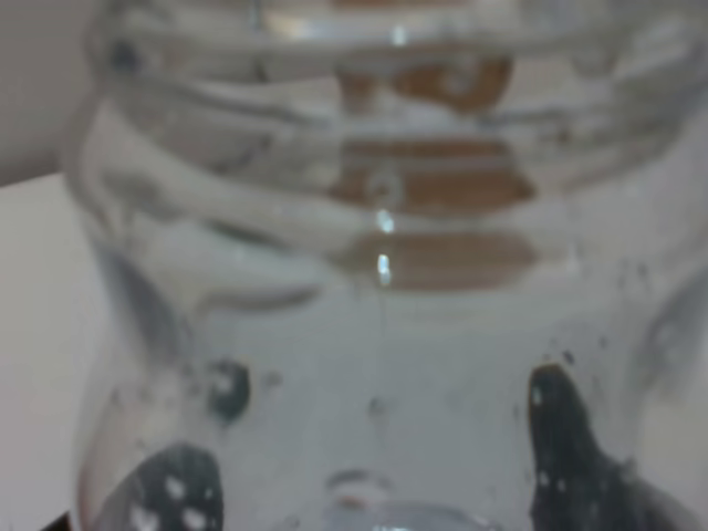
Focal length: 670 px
The distance from the camera to the surface at (x=90, y=342) is 19.5 centimetres.
The surface at (x=183, y=137) is at a depth of 25.8 centimetres.
Of the surface at (x=72, y=268) and the surface at (x=205, y=133), the one with the larger depth is the surface at (x=205, y=133).
The surface at (x=193, y=116) appears at a camera distance of 26.4 centimetres.
